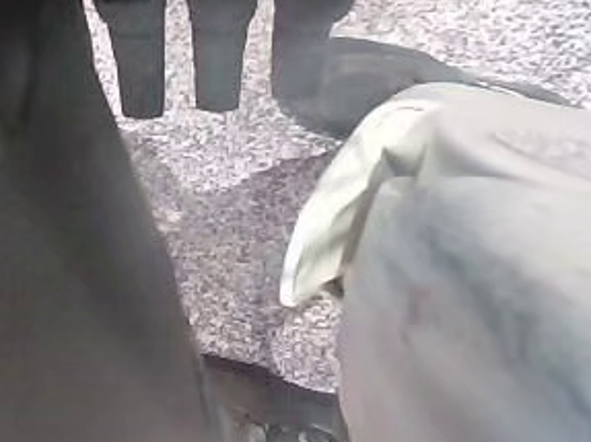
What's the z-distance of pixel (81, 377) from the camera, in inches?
Maybe 3.5 inches.

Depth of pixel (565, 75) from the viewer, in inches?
21.2 inches from the camera.

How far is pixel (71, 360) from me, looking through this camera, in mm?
Roughly 85 millimeters from the viewpoint.

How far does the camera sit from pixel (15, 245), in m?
It's about 0.069 meters away.

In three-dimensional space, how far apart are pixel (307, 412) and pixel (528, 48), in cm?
They're about 35.4 centimeters apart.

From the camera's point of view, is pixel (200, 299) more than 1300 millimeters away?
nope

